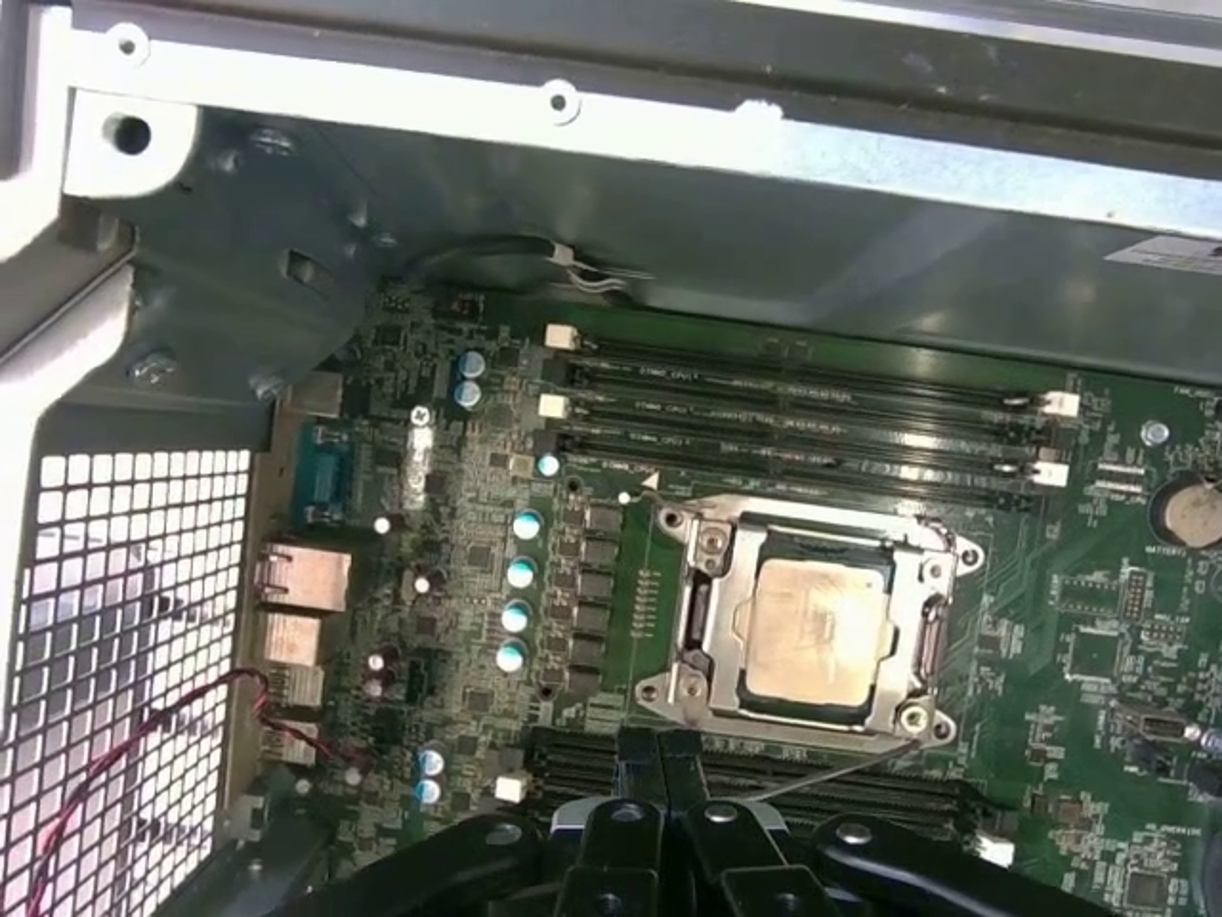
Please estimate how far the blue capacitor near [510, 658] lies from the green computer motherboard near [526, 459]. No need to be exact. approx. 6 centimeters
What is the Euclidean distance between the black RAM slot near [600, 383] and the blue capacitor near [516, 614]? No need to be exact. approx. 7 centimeters
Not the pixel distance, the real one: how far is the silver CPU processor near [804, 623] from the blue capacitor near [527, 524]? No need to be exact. approx. 9 centimeters
